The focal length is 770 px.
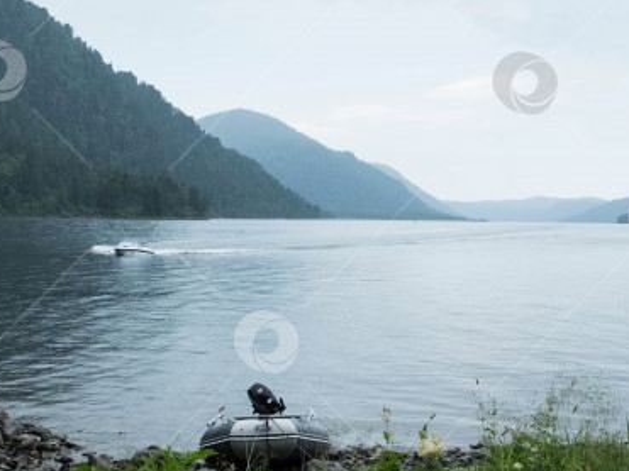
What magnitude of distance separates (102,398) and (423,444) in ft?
62.3

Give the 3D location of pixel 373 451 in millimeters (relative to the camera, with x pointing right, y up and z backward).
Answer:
(1406, -5046, -17839)

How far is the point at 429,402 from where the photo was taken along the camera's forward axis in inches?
899

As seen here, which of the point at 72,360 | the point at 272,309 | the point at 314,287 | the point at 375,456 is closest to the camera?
the point at 375,456

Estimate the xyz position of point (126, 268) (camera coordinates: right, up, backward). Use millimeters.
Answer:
(-16889, -3033, -70786)

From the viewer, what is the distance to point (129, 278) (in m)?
61.3

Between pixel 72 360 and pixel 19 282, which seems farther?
pixel 19 282

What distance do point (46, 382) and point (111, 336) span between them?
9.32 m

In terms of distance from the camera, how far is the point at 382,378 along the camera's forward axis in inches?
1040

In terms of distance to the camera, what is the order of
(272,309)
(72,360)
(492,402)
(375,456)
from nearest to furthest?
(375,456), (492,402), (72,360), (272,309)

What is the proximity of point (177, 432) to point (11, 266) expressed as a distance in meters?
49.6

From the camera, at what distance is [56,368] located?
87.8 ft

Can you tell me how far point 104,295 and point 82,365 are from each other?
22.0 m

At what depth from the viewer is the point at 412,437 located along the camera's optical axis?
18619mm

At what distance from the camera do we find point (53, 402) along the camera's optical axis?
2213cm

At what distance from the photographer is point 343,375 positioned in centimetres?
2722

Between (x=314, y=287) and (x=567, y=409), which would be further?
(x=314, y=287)

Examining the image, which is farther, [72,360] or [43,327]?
[43,327]

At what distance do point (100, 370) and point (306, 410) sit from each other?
855 centimetres

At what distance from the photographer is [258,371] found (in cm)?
2728

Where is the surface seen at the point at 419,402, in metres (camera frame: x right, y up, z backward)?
(3.18, -5.02, -22.88)

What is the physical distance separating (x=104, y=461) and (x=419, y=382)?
1244cm

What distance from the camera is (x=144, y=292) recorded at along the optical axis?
51908 millimetres
